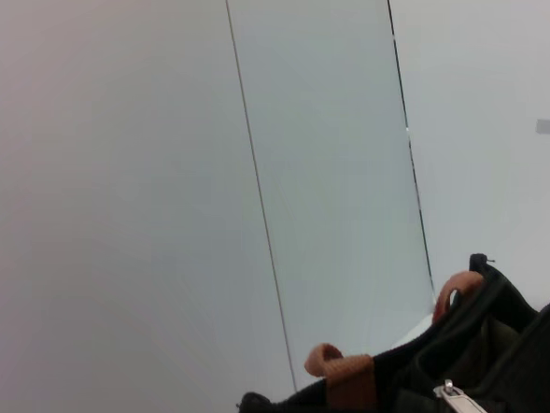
For this image, is the camera closer to the point at (311,24) or not, when compared with the point at (249,320)? -> No
Need the closer of the point at (91,92) and the point at (473,166) to the camera. -> point at (91,92)
What's the as-the-crow-flies distance from the point at (366,179) to the point at (473,166), in centimetres? Digits only. -> 19.0
What's the camera's distance to the point at (169,290), in centimetres? Digits only. -> 47.1
The point at (366,179) is how far from the camera, in centimetres? Digits only. -> 76.4
From this vantage point, how far off is the point at (120,200), in centimetres? Digits only. -> 43.7
